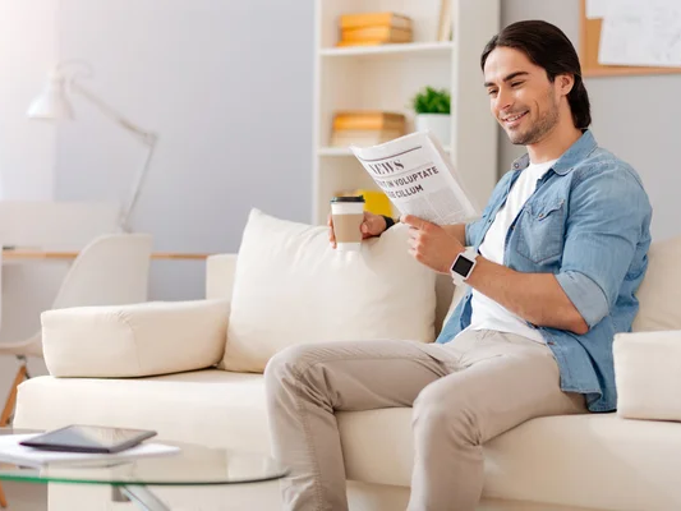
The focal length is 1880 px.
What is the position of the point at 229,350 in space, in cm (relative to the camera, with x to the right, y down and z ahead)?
(-29, 25, 488)

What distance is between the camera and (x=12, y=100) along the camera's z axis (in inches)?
323

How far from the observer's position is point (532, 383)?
359 centimetres

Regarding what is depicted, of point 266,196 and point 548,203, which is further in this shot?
point 266,196

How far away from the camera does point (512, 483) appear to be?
138 inches

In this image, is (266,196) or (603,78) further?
(266,196)

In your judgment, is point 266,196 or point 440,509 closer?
point 440,509

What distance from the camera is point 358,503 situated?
3.90 metres

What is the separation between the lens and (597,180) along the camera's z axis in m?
3.79

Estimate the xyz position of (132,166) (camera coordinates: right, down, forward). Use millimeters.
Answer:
(-900, -384, 8126)

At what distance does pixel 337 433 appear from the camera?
3.75m

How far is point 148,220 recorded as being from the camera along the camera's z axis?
317 inches

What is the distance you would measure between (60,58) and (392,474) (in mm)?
4888

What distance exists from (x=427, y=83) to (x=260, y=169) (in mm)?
1070

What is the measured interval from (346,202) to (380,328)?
0.33 meters

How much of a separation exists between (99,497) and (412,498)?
1.30 meters

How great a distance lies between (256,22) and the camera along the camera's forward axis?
25.1ft

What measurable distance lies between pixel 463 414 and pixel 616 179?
0.70 meters

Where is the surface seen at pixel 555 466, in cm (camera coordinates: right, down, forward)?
(39, 39, 345)

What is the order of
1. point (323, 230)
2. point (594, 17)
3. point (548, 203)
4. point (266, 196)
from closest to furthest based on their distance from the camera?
point (548, 203)
point (323, 230)
point (594, 17)
point (266, 196)

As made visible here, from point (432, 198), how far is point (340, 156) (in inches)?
113

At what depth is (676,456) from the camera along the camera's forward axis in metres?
3.29

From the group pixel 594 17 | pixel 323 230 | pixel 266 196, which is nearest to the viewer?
pixel 323 230
